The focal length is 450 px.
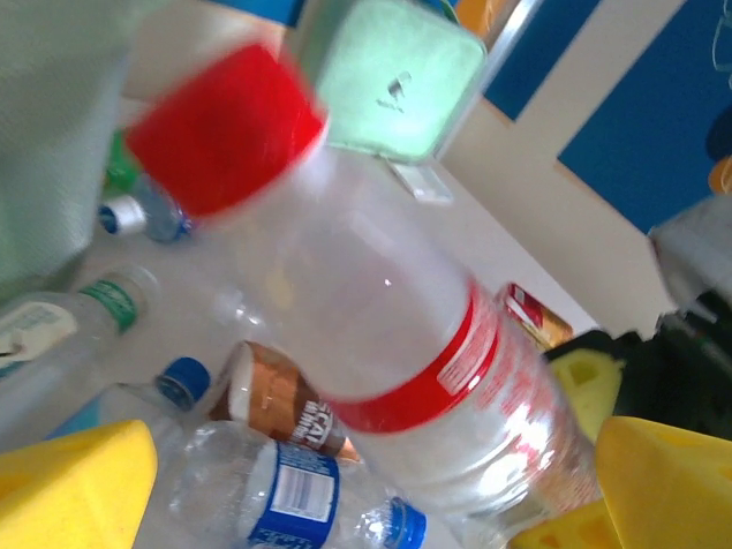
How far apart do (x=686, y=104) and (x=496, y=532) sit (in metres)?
0.741

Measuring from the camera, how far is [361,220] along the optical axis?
0.090m

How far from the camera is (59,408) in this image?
0.853 feet

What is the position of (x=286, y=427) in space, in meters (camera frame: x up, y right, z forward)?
(-0.097, -0.051, 0.288)

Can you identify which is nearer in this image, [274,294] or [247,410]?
[274,294]

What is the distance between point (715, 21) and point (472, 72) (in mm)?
330

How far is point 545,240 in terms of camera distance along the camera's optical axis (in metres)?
0.830

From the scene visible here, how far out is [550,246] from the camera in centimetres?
82.6

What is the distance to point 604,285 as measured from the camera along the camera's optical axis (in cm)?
75.9

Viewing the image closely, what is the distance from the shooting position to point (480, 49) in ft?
2.232

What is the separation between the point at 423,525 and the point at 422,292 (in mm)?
258

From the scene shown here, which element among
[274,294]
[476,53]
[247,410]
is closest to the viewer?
[274,294]

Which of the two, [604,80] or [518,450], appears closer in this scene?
[518,450]

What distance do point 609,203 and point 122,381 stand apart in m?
0.742

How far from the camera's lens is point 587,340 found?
0.597ft

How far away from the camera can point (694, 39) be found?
64.2 cm

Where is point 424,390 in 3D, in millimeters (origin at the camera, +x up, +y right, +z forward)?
(-24, 12, 93)

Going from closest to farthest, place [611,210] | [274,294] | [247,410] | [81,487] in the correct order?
[81,487], [274,294], [247,410], [611,210]

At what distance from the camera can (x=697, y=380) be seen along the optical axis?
0.514 feet

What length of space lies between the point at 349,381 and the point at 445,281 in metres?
0.029

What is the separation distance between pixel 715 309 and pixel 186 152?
0.154m

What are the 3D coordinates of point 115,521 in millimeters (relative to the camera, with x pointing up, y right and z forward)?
(-45, -46, 82)

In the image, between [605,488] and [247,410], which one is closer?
[605,488]
